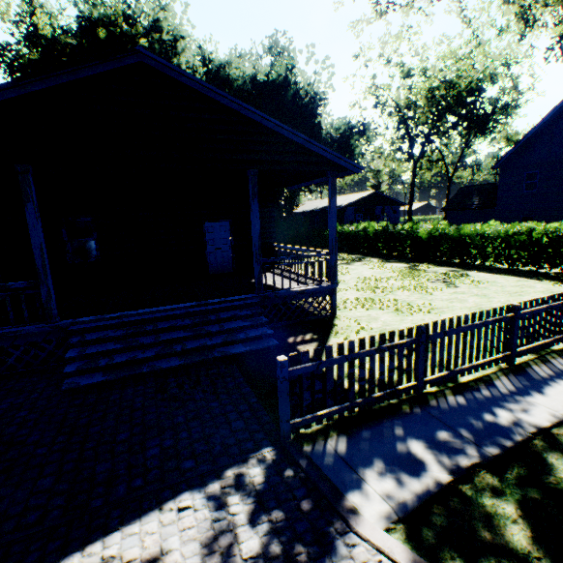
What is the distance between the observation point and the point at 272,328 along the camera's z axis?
915 centimetres

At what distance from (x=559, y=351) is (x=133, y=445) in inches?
330

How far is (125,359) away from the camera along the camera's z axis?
655 cm

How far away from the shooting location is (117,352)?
302 inches

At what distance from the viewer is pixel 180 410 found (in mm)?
5289

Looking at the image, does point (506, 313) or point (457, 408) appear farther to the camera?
point (506, 313)

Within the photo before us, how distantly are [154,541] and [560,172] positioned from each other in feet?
106

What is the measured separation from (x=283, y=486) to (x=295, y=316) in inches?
260

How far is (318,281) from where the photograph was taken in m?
10.6

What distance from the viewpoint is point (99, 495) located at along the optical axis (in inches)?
145

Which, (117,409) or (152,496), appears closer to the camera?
(152,496)

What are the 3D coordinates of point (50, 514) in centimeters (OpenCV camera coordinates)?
(-259, 261, 346)

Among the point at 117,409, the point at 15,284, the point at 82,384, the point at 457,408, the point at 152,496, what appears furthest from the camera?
the point at 15,284

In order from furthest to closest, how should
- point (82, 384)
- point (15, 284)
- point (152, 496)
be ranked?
point (15, 284) > point (82, 384) > point (152, 496)

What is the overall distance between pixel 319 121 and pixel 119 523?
42.5 m

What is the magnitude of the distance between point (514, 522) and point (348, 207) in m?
43.5

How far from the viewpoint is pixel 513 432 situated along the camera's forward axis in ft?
14.1

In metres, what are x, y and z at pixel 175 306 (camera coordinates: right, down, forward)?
(-2.75, 0.64, 7.98)

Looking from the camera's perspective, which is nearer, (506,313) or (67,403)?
(67,403)

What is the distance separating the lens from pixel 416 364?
5.25 meters

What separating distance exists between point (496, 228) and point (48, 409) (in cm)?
1973

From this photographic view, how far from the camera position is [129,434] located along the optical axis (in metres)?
4.73

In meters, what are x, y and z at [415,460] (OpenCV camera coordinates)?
(1.66, 2.23, 3.88)
